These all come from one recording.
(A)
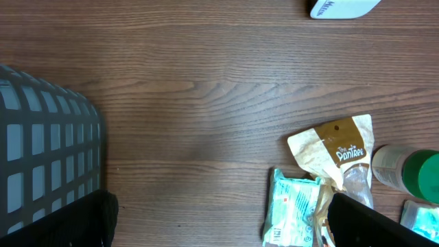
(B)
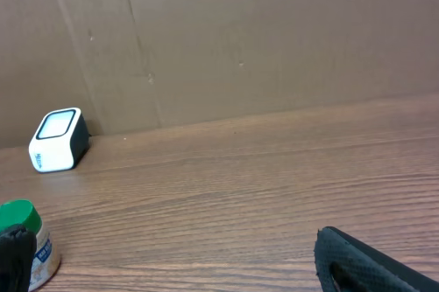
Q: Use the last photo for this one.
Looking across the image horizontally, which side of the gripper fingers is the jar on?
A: left
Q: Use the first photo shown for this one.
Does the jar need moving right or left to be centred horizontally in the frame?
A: left
